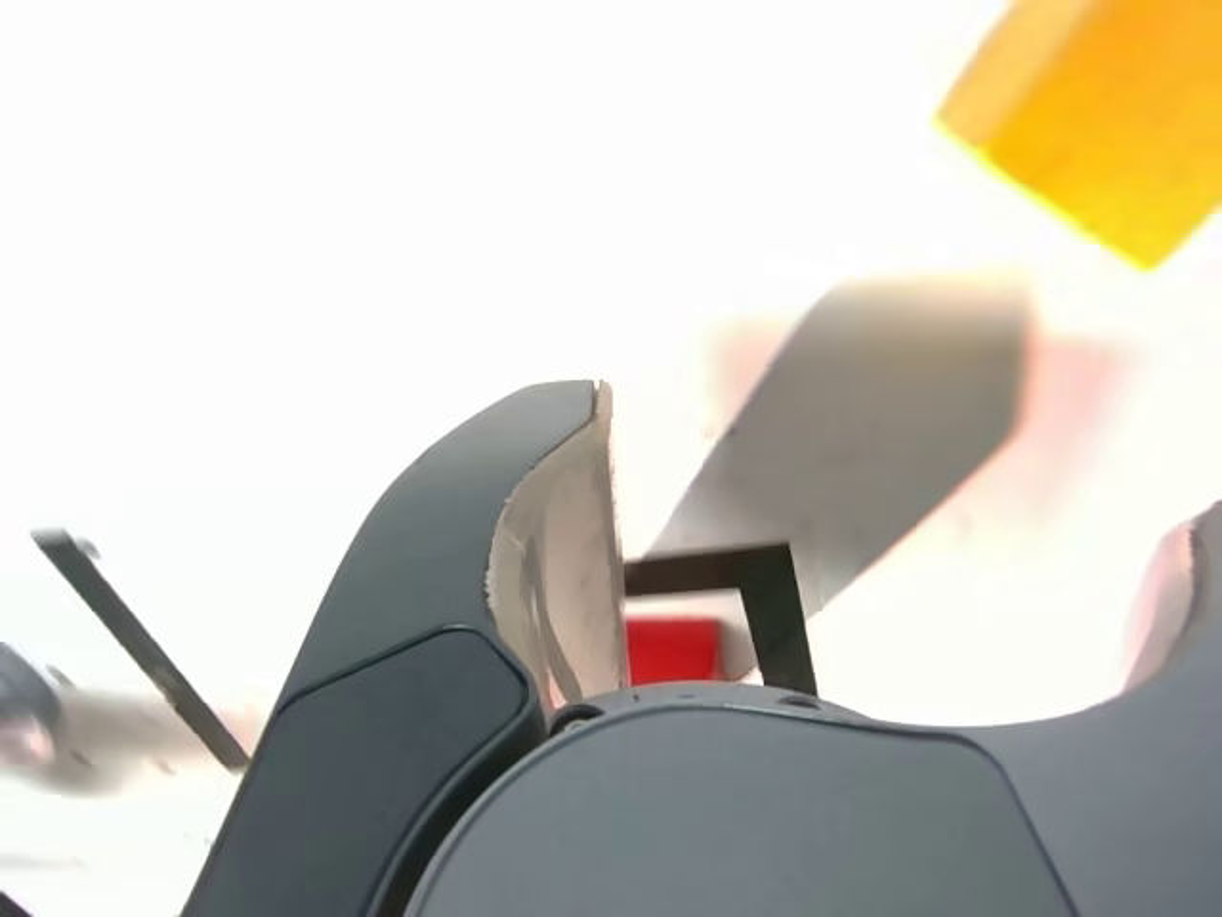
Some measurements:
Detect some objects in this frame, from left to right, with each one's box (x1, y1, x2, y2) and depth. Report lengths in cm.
- black metal strip: [32, 529, 248, 772]; 29.6 cm
- black metal strip: [624, 544, 817, 695]; 23.6 cm
- red block: [626, 617, 724, 686]; 25.8 cm
- yellow block: [939, 0, 1222, 267]; 11.9 cm

